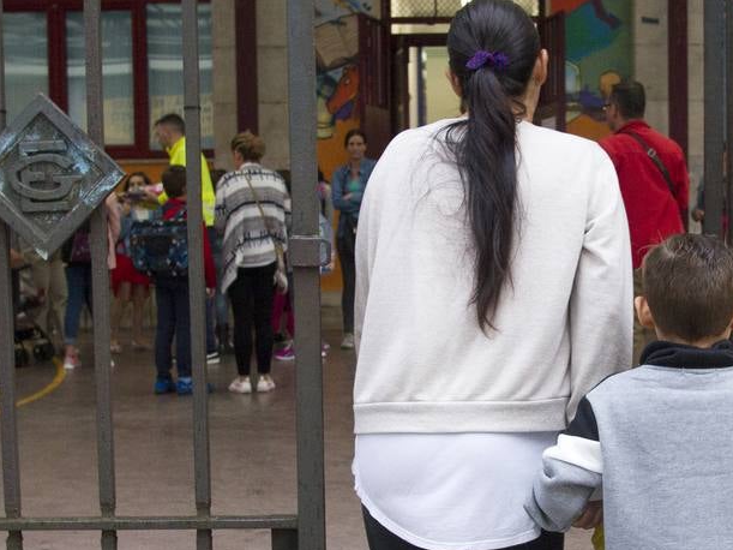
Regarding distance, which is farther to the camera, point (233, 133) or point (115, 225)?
point (233, 133)

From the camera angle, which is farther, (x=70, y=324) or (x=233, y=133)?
(x=233, y=133)

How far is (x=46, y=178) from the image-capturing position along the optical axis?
3264 millimetres

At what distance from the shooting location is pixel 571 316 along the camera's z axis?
9.41 feet

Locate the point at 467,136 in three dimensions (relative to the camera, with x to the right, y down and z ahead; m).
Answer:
(0.19, -0.26, 2.83)

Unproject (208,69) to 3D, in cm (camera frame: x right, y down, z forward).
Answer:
(-162, -213, 1581)

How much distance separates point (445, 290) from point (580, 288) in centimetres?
26

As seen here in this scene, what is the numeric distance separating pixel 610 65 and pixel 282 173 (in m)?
3.61

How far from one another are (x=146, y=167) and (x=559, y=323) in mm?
12596

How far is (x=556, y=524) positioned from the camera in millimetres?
2677

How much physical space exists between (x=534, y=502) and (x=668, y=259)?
0.51 metres

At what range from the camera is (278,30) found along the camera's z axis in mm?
14624

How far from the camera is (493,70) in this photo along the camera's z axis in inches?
113

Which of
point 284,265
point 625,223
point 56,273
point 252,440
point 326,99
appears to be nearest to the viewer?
point 625,223

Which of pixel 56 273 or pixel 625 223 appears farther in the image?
pixel 56 273

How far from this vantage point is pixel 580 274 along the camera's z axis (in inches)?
112

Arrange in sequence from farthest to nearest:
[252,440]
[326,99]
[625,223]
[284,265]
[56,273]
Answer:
[326,99]
[56,273]
[284,265]
[252,440]
[625,223]

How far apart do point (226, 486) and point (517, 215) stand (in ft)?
14.0

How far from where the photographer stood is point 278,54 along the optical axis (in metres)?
14.8

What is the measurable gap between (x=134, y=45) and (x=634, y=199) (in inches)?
403

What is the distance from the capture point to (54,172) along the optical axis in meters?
3.26

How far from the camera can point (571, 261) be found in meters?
2.83

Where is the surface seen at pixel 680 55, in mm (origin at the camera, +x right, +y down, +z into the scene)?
(3048, -2130, 14346)
